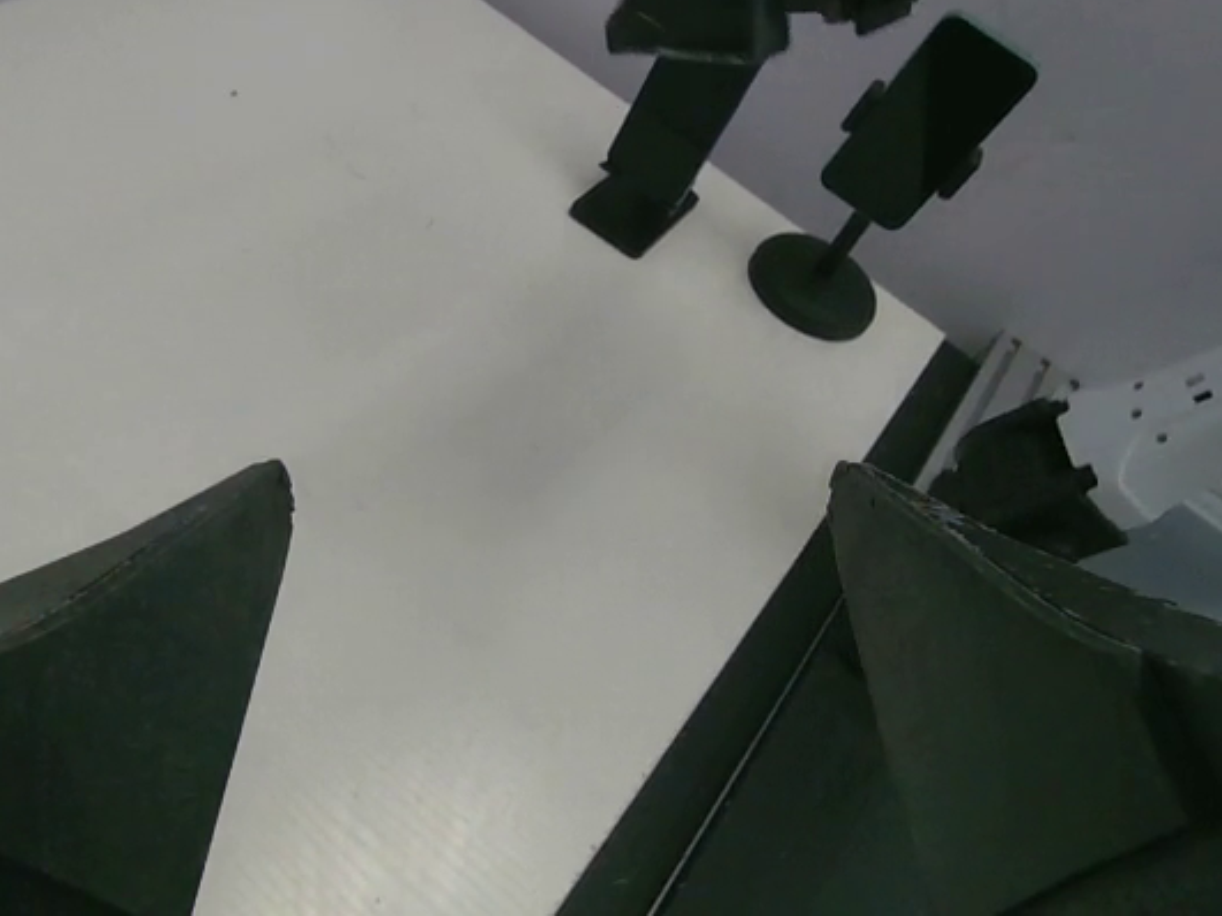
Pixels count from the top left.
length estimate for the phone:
14.1 centimeters
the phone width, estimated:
6.9 centimeters
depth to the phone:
56.1 centimeters
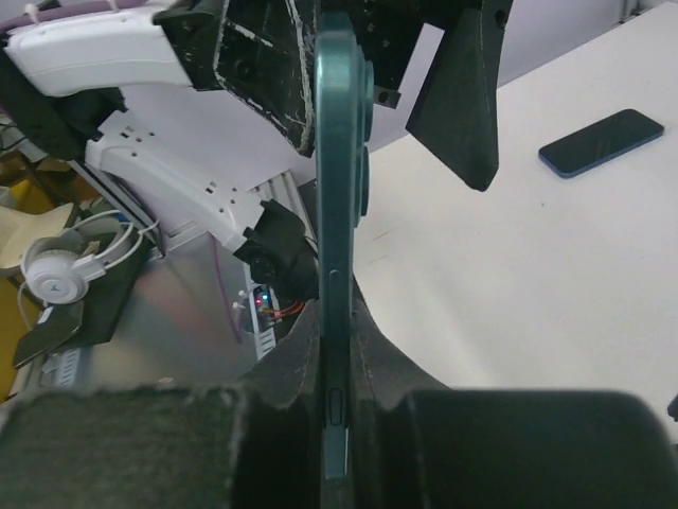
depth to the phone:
57.6 centimeters
